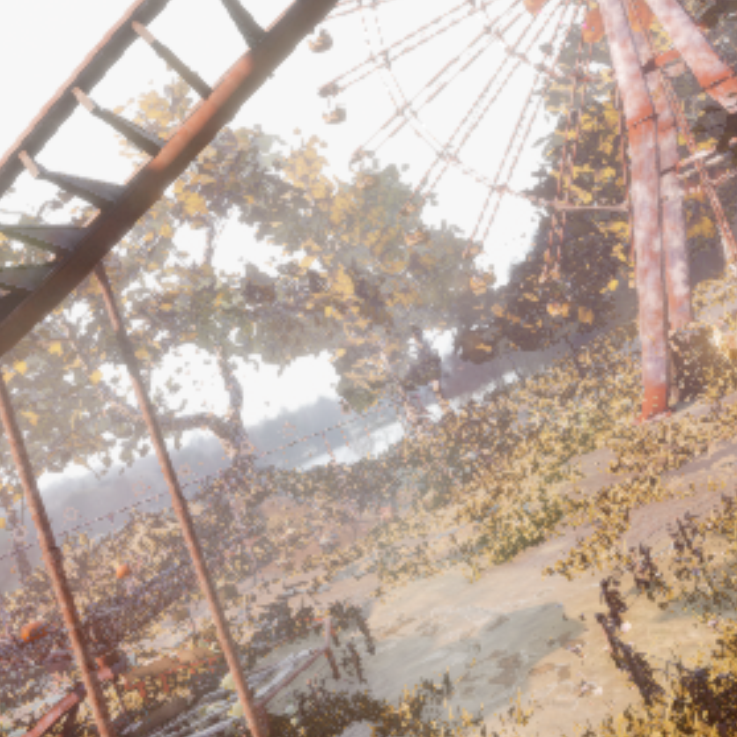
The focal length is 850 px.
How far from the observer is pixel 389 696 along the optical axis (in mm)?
19624

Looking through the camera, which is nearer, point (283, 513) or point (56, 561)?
point (56, 561)

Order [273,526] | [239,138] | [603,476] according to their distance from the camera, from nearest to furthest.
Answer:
[603,476] < [273,526] < [239,138]

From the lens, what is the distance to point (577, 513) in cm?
3044

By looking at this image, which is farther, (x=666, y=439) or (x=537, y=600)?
(x=666, y=439)

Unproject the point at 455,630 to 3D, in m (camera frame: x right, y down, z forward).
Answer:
(2.18, 6.56, 22.58)

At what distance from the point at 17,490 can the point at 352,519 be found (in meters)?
22.9

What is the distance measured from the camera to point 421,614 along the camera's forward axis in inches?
1011

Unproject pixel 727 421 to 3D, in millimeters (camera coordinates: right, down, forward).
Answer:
(15350, 2057, 37291)

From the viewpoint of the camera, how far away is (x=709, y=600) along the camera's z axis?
17.9 m

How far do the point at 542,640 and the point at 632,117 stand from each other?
116ft

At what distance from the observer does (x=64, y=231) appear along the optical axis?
34.3 ft

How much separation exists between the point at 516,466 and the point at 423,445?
114 feet

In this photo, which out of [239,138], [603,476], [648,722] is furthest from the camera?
[239,138]

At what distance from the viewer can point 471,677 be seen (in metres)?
18.7

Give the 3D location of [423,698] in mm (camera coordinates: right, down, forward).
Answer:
(1093, 6659, 18213)

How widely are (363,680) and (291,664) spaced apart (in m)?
1.80

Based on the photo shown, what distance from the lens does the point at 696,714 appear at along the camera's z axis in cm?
1266

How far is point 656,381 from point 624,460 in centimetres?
1143

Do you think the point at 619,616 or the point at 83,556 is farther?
the point at 83,556

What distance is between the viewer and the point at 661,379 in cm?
4674

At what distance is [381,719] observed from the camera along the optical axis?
1744 centimetres

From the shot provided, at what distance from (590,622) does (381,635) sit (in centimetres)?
769
